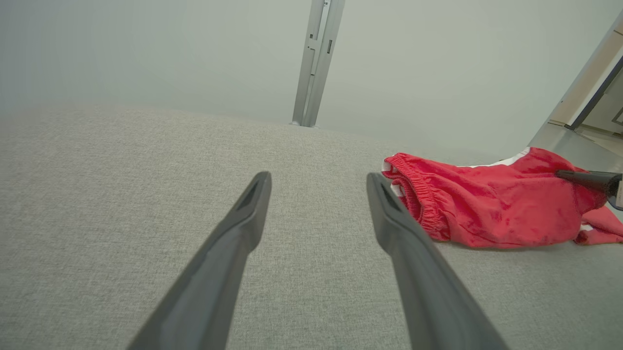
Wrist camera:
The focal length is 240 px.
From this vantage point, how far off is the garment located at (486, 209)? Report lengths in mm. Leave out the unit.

270

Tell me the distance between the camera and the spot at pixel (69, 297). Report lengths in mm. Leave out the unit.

155

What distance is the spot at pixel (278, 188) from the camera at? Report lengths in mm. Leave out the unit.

284

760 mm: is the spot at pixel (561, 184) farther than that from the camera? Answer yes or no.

No.

